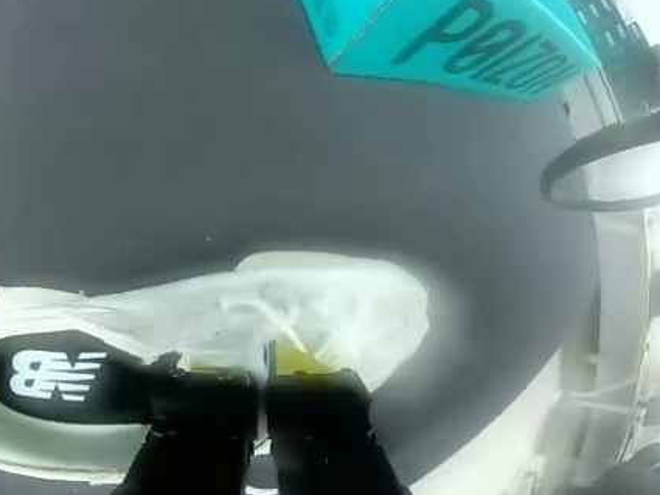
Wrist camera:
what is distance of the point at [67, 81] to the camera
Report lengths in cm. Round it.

15 cm.

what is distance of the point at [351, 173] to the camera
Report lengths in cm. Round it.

25 cm.

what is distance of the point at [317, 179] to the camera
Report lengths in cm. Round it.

23 cm.

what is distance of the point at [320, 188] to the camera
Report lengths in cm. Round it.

23 cm.

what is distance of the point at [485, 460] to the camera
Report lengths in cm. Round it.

33 cm.

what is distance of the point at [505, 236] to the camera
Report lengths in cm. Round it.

34 cm.

